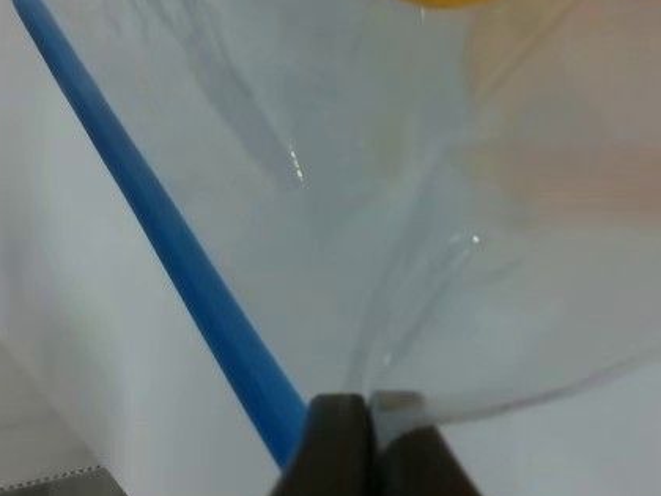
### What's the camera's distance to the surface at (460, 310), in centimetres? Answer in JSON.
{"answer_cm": 27.7}

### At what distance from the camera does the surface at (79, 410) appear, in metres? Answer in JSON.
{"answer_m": 0.537}

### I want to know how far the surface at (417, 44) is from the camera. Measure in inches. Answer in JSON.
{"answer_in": 11.2}

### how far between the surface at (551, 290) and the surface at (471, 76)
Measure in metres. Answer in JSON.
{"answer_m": 0.064}

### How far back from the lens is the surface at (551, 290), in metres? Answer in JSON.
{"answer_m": 0.252}

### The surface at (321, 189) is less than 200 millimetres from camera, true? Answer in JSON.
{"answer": false}

